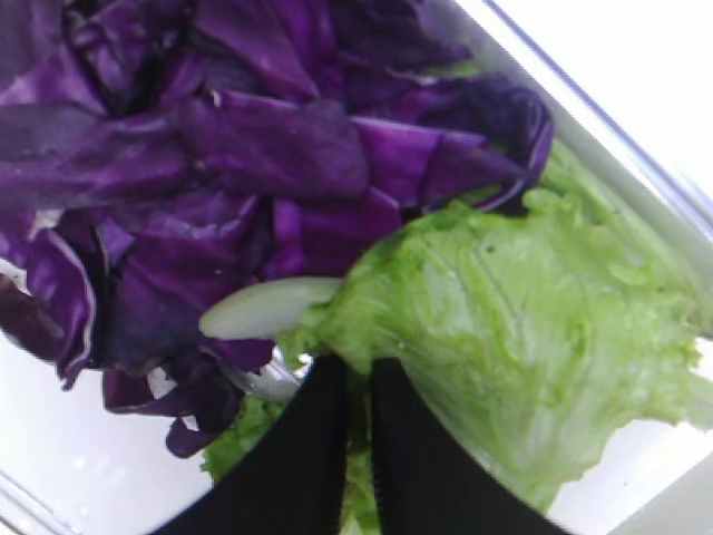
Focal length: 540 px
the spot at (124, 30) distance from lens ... 10.3 centimeters
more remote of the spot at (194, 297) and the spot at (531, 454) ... the spot at (194, 297)
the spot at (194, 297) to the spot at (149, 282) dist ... 1.1 centimeters
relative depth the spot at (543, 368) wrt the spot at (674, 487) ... -4.6 centimeters
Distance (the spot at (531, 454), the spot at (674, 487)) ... 7.1 centimeters
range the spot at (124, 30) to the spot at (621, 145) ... 11.3 centimeters
